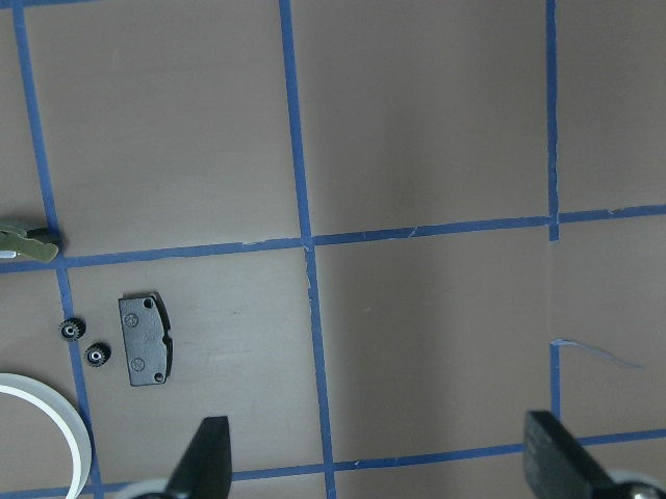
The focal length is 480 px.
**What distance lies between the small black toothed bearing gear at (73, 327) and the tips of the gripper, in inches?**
15.8 inches

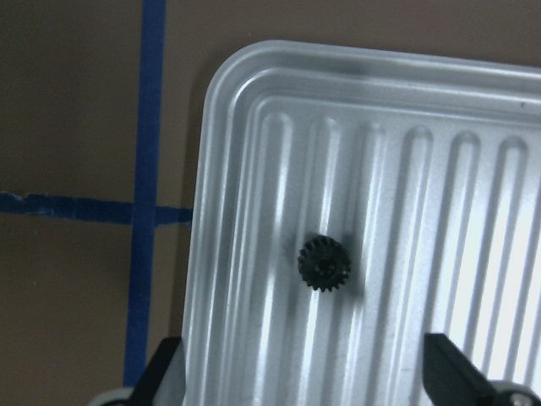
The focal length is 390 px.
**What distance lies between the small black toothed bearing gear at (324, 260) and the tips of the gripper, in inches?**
1.4 inches

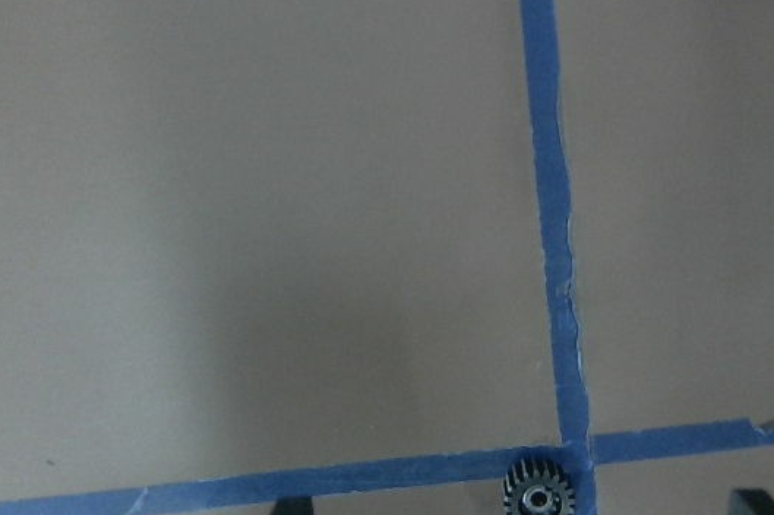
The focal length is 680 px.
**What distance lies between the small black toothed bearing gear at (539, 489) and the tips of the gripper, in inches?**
1.9 inches

